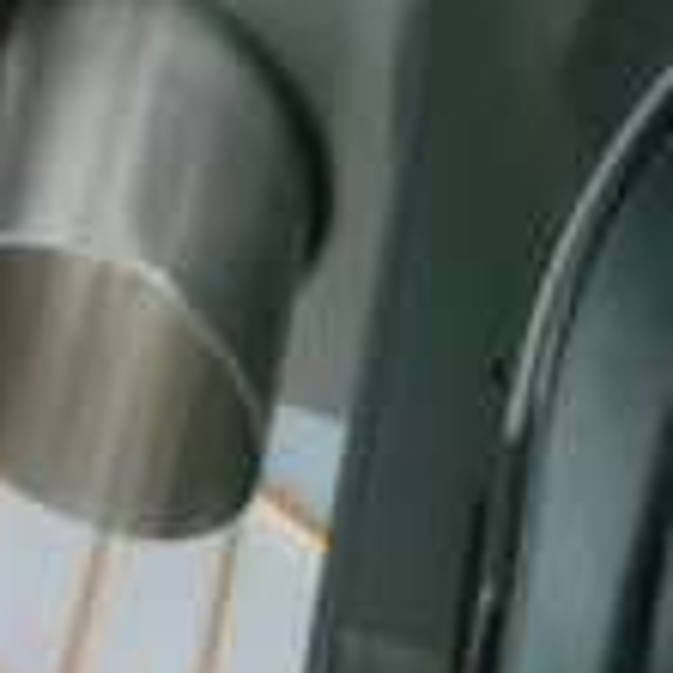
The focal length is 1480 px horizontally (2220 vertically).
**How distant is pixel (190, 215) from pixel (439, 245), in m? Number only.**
0.069

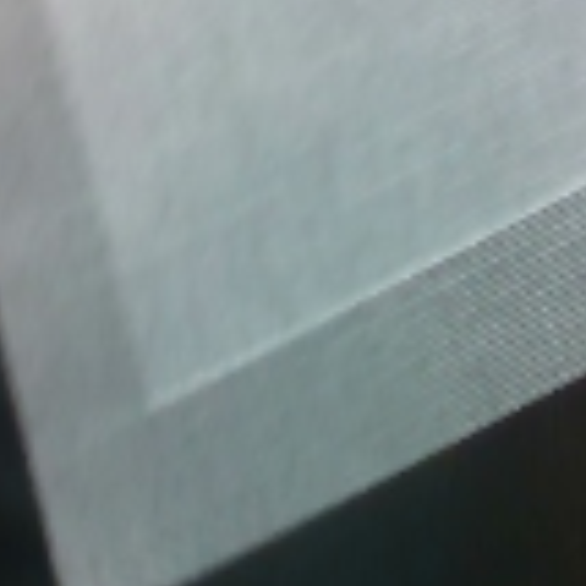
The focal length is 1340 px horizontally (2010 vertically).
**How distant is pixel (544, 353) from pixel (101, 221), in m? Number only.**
0.157

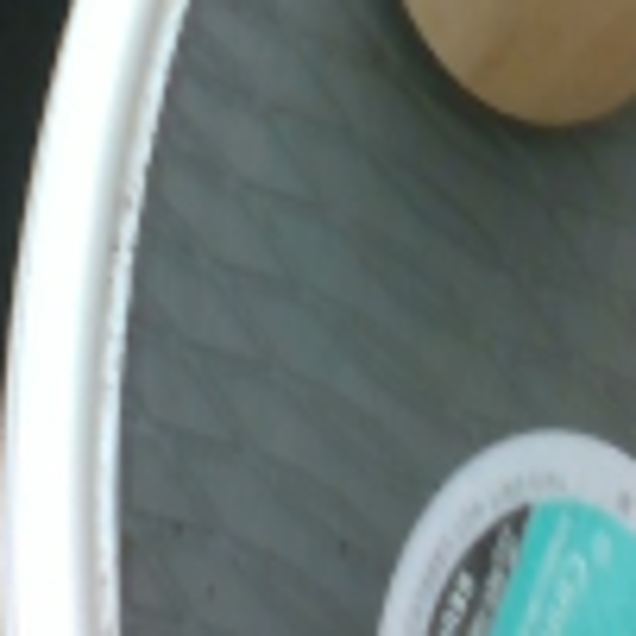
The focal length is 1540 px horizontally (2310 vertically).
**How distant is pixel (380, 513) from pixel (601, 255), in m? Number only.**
0.049

